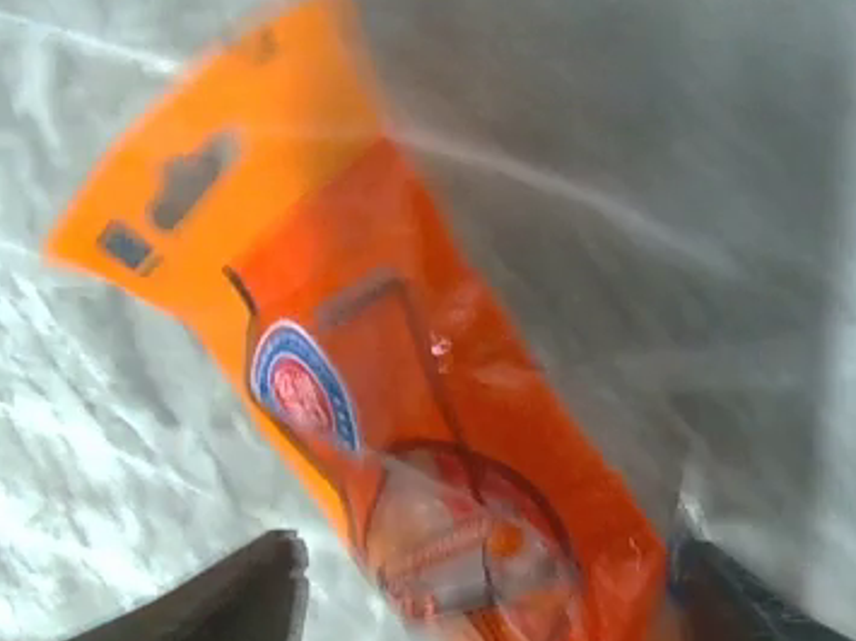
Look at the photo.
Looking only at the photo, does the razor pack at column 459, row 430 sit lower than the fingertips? no
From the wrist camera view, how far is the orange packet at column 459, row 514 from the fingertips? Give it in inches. 0.6
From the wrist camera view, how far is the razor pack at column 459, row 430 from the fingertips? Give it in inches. 1.0
